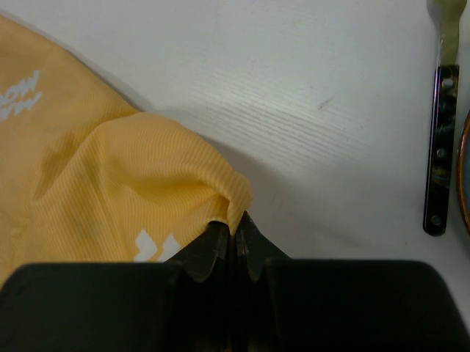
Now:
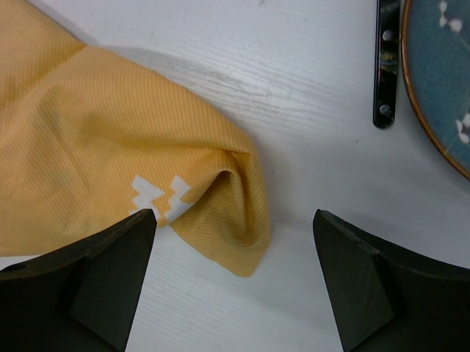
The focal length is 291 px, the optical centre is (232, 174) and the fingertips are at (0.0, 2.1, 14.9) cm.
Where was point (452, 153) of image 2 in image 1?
out of view
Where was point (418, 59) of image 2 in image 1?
out of view
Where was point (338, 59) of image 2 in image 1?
[391, 165]
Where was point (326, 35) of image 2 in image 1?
[381, 143]
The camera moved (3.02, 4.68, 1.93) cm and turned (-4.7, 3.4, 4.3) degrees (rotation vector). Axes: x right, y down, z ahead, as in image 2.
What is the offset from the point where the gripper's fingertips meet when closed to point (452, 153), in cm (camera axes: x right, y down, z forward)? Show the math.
Same point in image 1: out of view, so can't triangulate
Depth ≈ 17.2 cm
Right of the camera ≈ 13.3 cm
Down from the camera ≈ -1.3 cm
Offset = (right, down, depth) - fingertips = (13.3, -1.3, 17.2) - (0.0, 2.1, 14.9) = (13.3, -3.4, 2.3) cm
Would the fingertips close on that exact spot? no
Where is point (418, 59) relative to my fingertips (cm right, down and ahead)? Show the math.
Same point in image 1: out of view, so can't triangulate
Depth ≈ 17.4 cm
Right of the camera ≈ 11.3 cm
Down from the camera ≈ -7.1 cm
Offset = (right, down, depth) - fingertips = (11.3, -7.1, 17.4) - (0.0, 2.1, 14.9) = (11.3, -9.2, 2.5) cm
Would the fingertips close on that exact spot? no
